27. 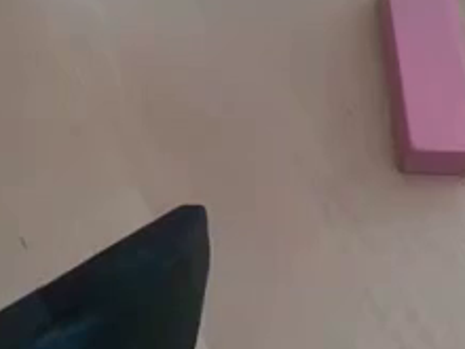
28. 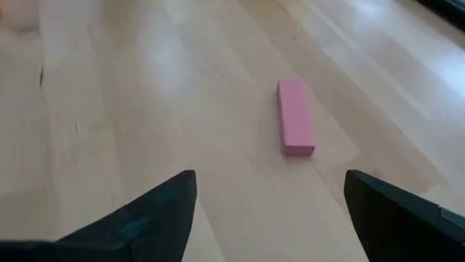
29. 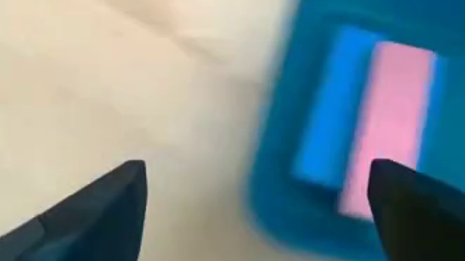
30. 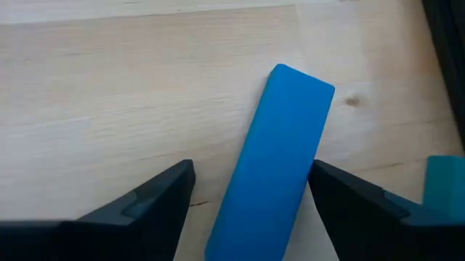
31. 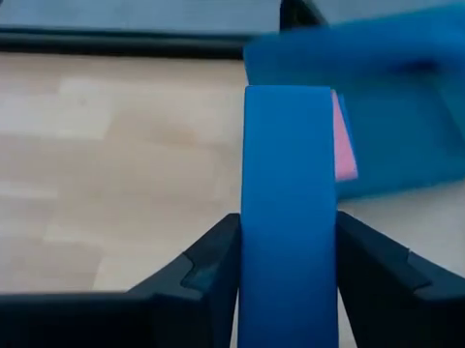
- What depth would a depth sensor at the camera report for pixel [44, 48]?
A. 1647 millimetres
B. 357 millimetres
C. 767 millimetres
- B.
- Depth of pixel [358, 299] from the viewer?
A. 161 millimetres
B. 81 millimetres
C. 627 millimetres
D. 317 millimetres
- B.
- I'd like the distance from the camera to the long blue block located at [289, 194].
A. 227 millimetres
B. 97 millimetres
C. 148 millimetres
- B.
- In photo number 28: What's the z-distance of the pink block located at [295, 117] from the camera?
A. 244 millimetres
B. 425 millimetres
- A.
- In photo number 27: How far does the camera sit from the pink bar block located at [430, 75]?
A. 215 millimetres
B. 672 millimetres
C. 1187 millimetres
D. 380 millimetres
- A.
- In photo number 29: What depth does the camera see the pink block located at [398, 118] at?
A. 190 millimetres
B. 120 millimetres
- A.
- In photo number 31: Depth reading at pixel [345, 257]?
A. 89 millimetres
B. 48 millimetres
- A.
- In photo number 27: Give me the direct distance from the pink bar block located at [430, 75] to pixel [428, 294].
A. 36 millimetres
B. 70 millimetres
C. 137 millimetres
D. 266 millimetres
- B.
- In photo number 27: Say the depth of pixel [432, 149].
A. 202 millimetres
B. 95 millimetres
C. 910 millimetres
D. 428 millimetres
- A.
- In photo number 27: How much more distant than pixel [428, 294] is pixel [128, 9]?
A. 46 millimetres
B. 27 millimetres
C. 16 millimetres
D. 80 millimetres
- A.
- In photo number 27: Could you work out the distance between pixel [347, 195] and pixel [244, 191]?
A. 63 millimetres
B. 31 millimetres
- B.
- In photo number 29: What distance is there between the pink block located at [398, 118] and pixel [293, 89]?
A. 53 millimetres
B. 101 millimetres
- A.
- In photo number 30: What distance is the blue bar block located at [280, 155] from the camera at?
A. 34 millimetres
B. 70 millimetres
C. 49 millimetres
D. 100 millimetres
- D.
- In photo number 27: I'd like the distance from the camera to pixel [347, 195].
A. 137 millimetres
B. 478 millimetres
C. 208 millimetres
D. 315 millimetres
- C.
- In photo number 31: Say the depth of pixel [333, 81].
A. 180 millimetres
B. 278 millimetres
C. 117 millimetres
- B.
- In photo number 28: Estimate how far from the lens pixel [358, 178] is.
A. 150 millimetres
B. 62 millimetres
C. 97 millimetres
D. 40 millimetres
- C.
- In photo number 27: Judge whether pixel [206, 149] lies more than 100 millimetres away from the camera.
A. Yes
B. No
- A.
